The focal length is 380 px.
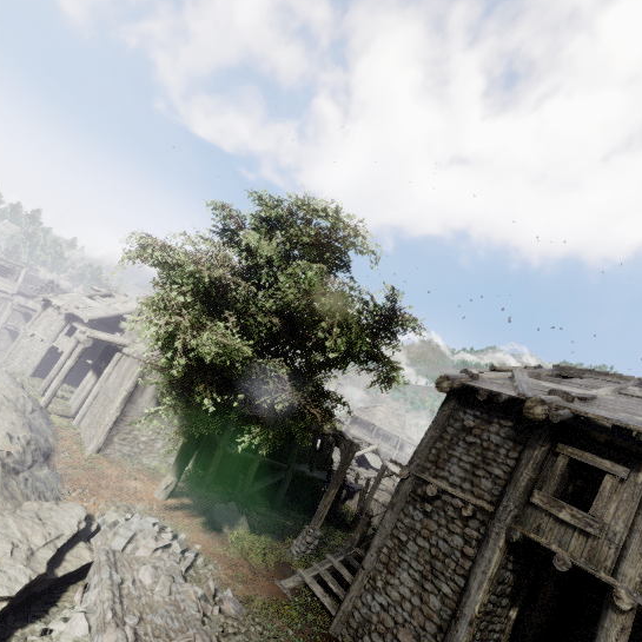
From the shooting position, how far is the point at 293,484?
2465 centimetres

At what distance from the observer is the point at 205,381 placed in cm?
964

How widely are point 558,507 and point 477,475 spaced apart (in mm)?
1832

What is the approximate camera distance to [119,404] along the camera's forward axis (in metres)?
17.8

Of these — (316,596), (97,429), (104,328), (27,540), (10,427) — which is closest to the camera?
(27,540)

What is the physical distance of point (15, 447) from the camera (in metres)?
12.3

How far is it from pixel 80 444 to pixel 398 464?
16077 millimetres

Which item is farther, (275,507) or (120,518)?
(275,507)

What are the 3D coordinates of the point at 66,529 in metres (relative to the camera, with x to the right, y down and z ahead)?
(-6.45, 5.31, 8.99)

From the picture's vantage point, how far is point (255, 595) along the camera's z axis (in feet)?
32.8

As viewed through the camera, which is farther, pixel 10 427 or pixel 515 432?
pixel 10 427

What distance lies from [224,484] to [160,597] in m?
13.4

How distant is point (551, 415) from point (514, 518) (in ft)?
8.30

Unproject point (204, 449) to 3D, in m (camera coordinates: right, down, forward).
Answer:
(-6.66, 7.39, 20.78)

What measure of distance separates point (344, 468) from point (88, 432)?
1372 centimetres

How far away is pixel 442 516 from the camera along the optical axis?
9.55 metres

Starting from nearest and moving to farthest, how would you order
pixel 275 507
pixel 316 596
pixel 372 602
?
1. pixel 372 602
2. pixel 316 596
3. pixel 275 507

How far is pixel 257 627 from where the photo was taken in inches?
346

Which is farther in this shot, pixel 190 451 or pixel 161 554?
pixel 190 451

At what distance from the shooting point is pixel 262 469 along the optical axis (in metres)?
23.0

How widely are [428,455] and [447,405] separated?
1.54 metres

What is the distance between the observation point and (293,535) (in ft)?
54.8

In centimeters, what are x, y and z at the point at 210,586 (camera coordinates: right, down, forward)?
(-289, 695, 933)
